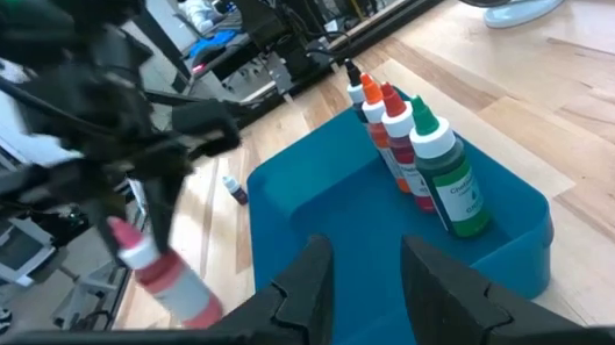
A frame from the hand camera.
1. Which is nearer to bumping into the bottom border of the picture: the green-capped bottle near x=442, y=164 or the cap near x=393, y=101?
The green-capped bottle.
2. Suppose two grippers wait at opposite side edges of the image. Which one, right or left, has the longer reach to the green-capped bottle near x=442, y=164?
Left.
